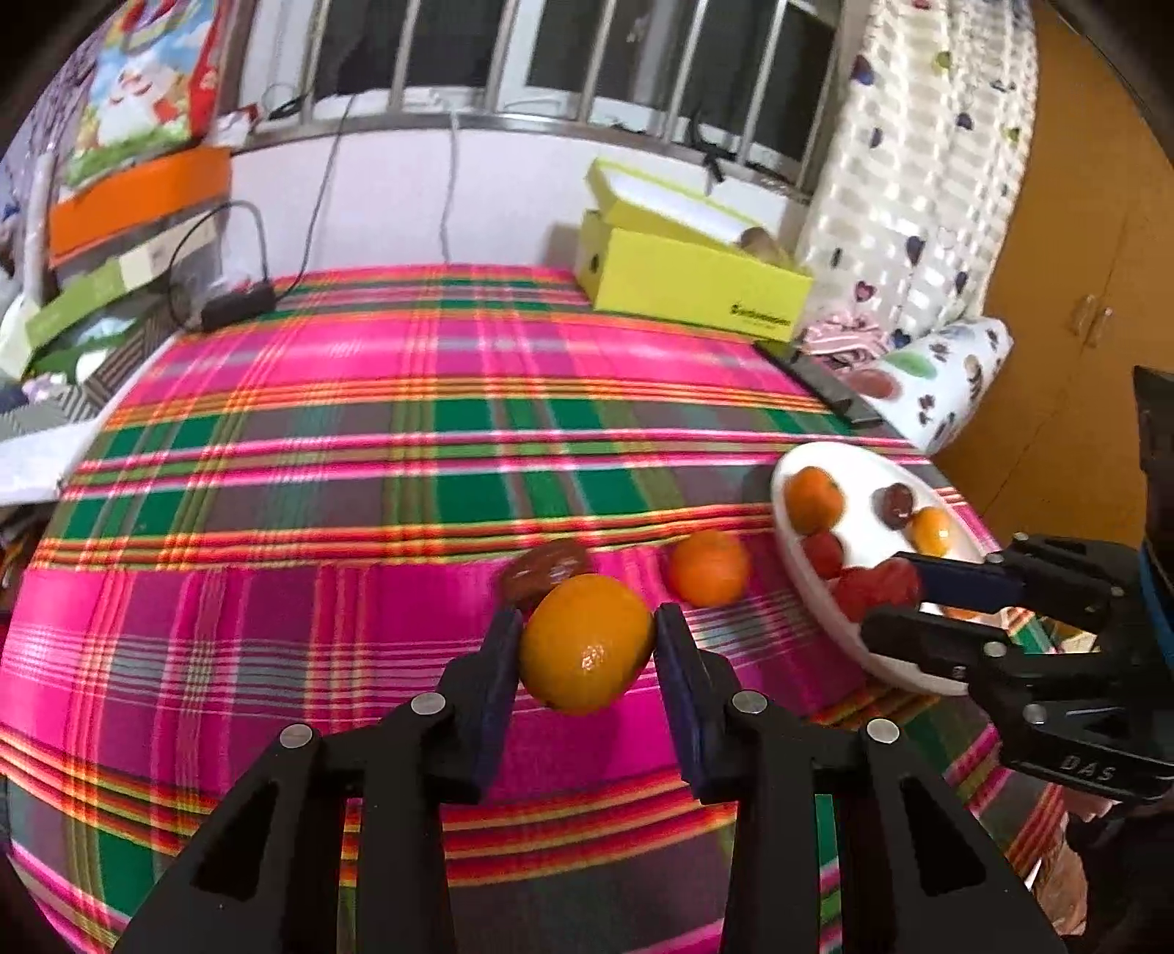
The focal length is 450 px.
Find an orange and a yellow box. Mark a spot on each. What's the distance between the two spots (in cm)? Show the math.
Orange: at (588, 637), depth ≈ 10.2 cm
Yellow box: at (637, 273), depth ≈ 43.6 cm
Gap across the image ≈ 27.7 cm
Depth gap = 43.6 − 10.2 = 33.4 cm
Distance = √(gap across the image² + depth gap²) = √(27.7² + 33.4²) = 43.4 cm
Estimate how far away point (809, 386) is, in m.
0.41
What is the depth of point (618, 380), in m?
0.35
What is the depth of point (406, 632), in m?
0.17
